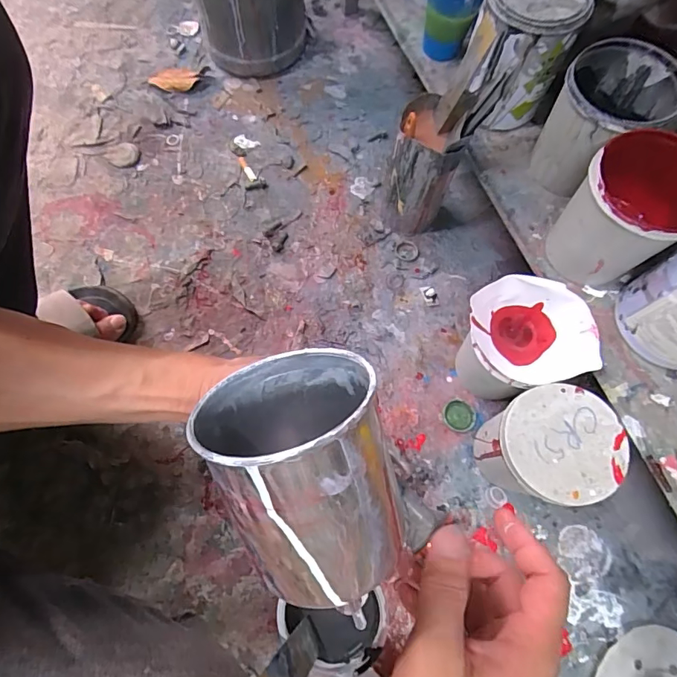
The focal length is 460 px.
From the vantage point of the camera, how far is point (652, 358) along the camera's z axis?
0.492m

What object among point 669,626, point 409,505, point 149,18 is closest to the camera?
point 409,505

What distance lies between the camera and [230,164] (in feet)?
2.308

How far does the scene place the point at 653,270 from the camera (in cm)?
46.3

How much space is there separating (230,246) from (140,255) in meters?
0.128

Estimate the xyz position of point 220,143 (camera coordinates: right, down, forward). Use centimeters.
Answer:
(-18.9, -30.7, 71.4)

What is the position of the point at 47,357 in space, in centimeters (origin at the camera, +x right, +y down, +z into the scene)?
(-19.2, 1.3, 29.0)

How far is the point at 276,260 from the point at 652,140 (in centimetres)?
43.9

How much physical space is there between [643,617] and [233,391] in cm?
55.5

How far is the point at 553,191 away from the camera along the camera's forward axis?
552 millimetres

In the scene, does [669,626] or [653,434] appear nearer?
[653,434]

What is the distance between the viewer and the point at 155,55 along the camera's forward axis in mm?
776

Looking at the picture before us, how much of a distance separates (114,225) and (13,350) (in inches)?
17.00

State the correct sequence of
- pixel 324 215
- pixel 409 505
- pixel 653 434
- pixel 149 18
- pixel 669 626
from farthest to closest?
pixel 149 18
pixel 324 215
pixel 669 626
pixel 653 434
pixel 409 505

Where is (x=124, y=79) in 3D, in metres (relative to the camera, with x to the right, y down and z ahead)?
(-0.360, -0.432, 0.746)

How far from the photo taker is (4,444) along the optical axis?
1.773ft

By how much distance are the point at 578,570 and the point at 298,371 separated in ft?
1.572

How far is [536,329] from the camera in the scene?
53.2cm

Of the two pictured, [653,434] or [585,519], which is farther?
[585,519]

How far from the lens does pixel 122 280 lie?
62.8 centimetres

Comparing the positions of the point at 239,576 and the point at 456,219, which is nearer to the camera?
the point at 239,576

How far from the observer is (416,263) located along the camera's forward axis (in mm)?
652

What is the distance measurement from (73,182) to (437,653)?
75.3cm
